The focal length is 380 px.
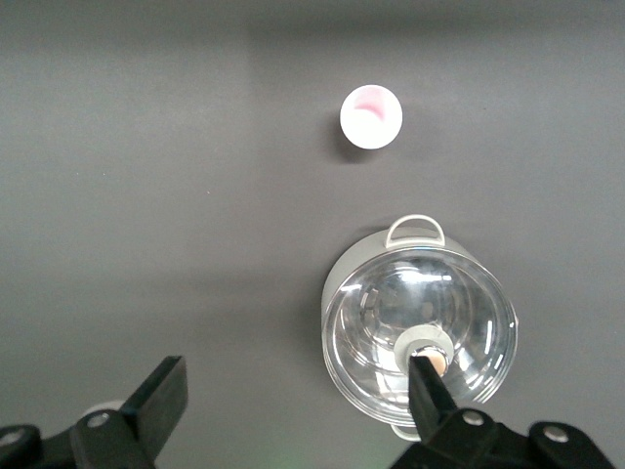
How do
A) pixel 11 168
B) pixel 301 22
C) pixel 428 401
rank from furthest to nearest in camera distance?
pixel 11 168 → pixel 301 22 → pixel 428 401

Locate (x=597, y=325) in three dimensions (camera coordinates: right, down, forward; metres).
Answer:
(0.447, 0.142, 0.593)

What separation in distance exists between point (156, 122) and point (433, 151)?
41.3 cm

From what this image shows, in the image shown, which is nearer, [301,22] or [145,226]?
[301,22]

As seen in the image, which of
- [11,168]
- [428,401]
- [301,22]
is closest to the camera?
[428,401]

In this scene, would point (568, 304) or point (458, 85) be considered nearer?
point (458, 85)

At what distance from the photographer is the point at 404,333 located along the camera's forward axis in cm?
43.9

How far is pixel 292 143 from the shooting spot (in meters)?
0.561

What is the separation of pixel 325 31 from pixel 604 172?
0.454m

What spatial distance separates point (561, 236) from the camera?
1.866ft

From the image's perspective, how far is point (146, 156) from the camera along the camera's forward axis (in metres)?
0.573

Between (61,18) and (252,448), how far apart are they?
2.449 feet

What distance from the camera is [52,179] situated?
23.07 inches

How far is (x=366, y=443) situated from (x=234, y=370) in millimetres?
261

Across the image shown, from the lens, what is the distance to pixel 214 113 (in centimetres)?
55.7

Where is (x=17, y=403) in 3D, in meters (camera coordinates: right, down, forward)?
(-0.528, 0.296, 0.664)

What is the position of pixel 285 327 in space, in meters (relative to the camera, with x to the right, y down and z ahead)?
(-0.048, 0.149, 0.616)

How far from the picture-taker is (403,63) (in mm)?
534

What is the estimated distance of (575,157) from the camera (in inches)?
21.52

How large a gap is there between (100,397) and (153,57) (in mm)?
571

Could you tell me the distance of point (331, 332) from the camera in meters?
0.478

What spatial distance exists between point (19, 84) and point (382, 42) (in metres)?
0.541
